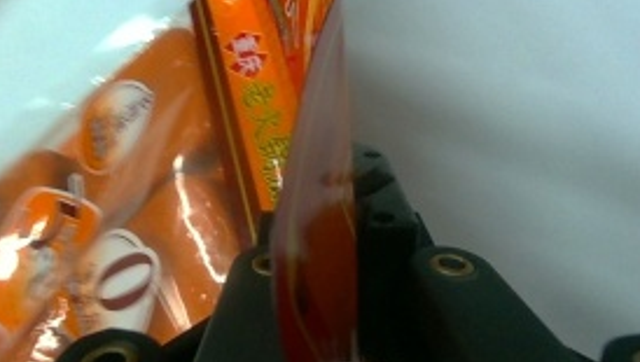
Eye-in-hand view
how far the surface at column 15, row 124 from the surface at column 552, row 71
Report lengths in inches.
10.1 in
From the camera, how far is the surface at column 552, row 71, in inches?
7.3 in
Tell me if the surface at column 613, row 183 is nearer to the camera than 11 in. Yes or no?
yes
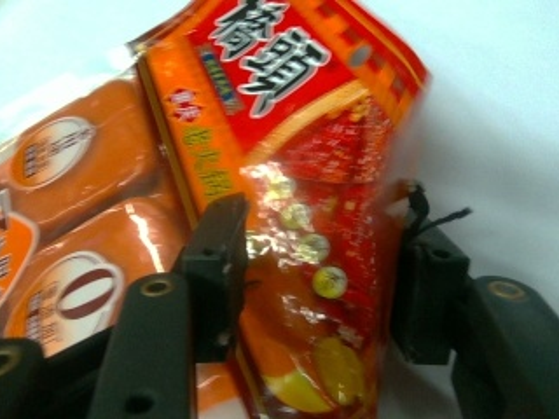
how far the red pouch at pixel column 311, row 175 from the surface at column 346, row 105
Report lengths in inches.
1.0 in
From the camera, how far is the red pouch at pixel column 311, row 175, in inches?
4.6 in
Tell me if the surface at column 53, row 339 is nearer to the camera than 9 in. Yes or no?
yes
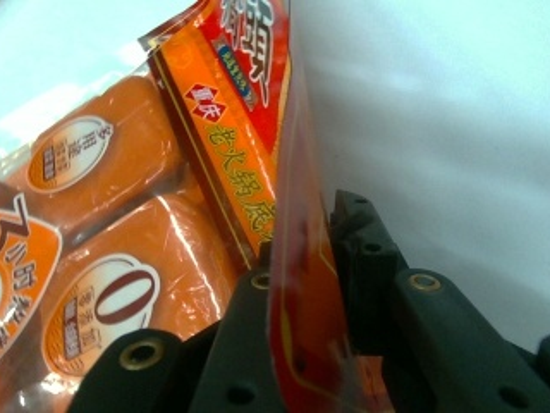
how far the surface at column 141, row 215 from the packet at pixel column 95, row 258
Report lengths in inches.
0.7 in
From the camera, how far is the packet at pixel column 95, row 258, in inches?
4.6 in
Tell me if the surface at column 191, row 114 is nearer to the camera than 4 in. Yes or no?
no
